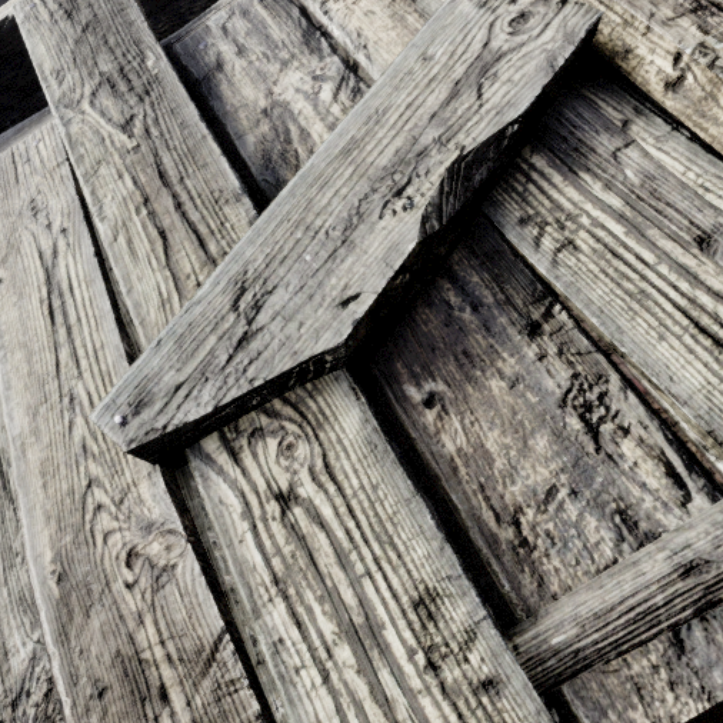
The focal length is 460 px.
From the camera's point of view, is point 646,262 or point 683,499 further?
point 646,262

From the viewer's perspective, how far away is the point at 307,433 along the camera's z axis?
108cm

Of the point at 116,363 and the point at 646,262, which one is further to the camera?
the point at 116,363

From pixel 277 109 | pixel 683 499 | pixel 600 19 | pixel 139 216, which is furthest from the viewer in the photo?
pixel 277 109

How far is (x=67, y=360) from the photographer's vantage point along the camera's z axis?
1.42 meters

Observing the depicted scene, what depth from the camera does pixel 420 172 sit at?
47.0 inches

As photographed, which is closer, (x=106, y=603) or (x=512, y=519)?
(x=512, y=519)

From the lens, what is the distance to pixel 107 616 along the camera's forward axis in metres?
1.09

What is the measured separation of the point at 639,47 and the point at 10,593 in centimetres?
217

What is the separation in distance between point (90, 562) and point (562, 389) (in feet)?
4.09

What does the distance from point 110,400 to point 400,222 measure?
878 millimetres

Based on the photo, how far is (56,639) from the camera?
1112 mm

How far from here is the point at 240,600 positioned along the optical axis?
1.04 meters

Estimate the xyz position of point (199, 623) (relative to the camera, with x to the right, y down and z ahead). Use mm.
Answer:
(-374, 607, 1013)

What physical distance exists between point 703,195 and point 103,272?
168 cm

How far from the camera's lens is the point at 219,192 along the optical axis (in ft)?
4.71

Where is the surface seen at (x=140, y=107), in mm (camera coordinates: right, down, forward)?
(-765, -871, 1678)

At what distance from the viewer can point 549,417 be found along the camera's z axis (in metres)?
1.00

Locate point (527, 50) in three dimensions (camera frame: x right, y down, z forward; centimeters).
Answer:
(44, -81, 126)

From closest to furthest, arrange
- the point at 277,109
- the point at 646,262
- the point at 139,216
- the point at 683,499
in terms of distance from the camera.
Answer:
the point at 683,499 < the point at 646,262 < the point at 139,216 < the point at 277,109

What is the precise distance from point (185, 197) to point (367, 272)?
0.72 metres

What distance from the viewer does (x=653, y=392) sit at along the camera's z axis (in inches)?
38.0

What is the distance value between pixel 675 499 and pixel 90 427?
146cm
